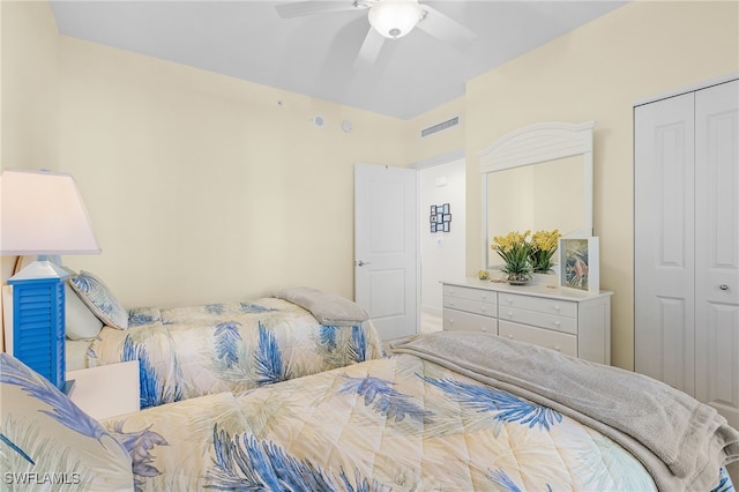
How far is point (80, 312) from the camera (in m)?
1.859
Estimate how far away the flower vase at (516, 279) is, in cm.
288.9
